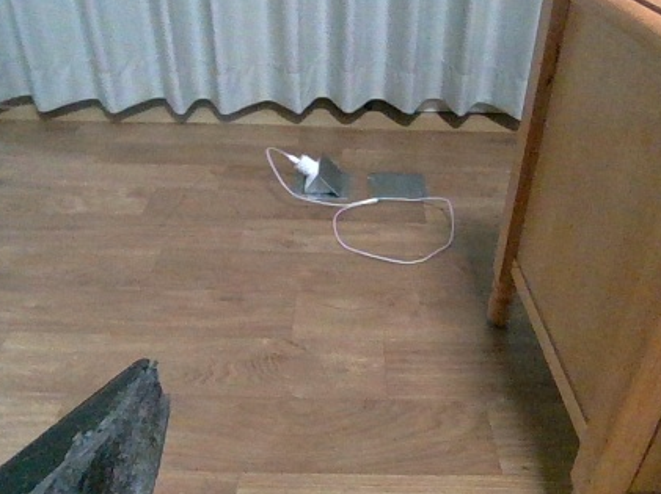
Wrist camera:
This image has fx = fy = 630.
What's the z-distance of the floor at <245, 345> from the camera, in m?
0.914 m

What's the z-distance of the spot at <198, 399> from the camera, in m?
0.824 m

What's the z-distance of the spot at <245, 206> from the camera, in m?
1.257 m

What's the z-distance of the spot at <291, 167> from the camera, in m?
1.414 m

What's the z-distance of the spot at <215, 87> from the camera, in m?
1.593 m

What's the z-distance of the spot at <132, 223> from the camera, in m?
1.194 m

